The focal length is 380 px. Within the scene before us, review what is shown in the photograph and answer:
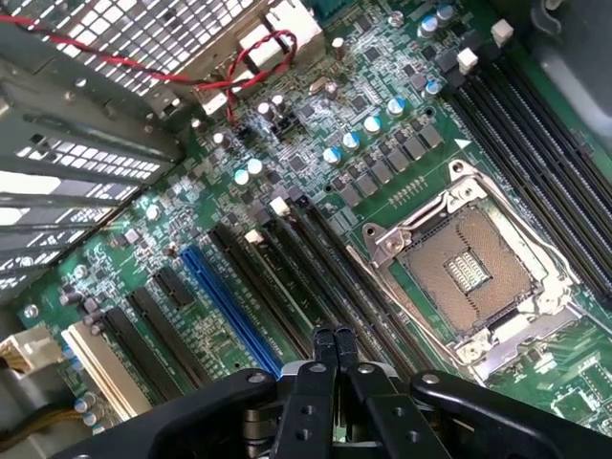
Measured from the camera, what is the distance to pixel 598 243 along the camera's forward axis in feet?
0.615

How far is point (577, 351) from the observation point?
0.637 feet

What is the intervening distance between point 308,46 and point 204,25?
0.158ft

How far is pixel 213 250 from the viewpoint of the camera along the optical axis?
21.4cm

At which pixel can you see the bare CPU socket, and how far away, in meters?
[473,277], 0.197 meters

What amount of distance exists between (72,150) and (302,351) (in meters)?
0.141

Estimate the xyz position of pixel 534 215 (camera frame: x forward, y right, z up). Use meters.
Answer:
(0.192, 0.118, 0.009)

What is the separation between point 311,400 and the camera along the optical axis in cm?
9.1

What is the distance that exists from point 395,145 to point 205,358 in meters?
0.160

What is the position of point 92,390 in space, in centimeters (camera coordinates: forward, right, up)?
(22.2, -12.7, -9.4)

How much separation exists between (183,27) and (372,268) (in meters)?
0.143

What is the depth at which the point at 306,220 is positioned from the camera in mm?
206

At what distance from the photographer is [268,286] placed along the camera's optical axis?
8.10 inches

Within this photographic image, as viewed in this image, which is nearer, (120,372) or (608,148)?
(608,148)

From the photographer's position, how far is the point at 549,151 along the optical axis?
0.187 meters

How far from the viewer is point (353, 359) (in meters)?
0.125

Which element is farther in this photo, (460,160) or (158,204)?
(158,204)

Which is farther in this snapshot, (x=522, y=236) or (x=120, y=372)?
(x=120, y=372)
